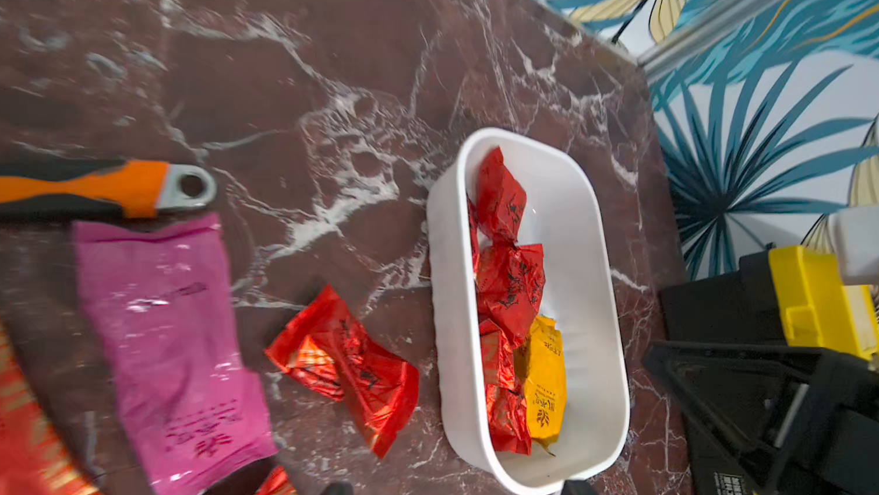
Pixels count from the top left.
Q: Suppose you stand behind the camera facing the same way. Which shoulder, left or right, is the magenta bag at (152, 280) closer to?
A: left
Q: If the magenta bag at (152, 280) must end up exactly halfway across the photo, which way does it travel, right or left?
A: right
